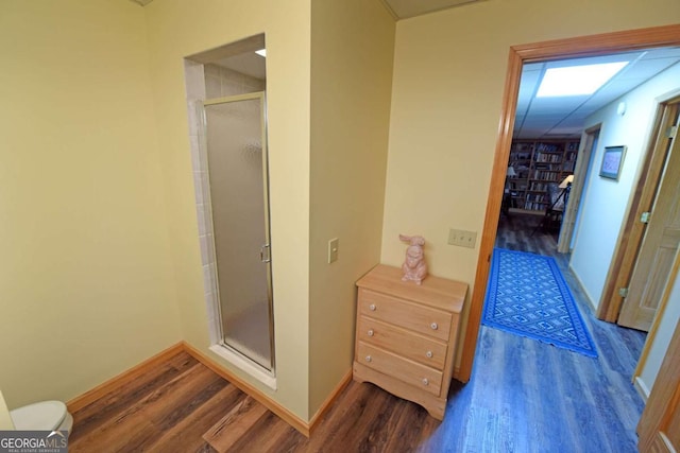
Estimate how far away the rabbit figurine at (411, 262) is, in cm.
183.3
